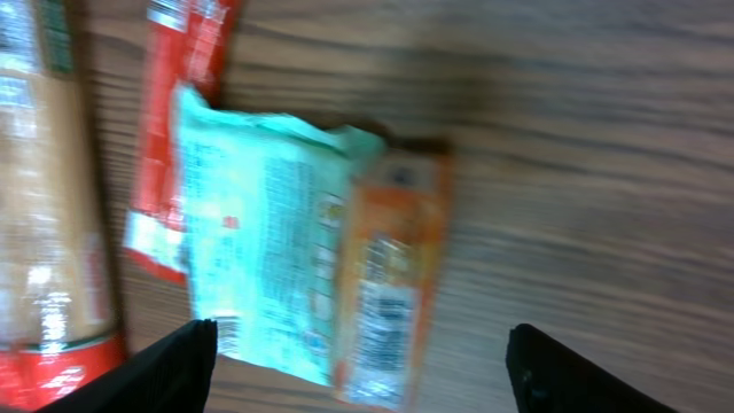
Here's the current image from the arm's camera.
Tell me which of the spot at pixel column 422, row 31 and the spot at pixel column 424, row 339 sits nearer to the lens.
the spot at pixel column 422, row 31

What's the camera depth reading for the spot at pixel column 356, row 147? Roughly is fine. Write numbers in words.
twelve centimetres

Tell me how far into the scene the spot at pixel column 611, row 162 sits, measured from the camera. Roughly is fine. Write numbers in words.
twelve centimetres

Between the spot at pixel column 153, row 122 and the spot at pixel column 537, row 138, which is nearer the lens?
the spot at pixel column 537, row 138

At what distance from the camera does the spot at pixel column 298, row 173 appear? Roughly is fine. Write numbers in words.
twelve centimetres

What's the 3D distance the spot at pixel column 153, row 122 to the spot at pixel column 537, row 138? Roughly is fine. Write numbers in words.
fifteen centimetres

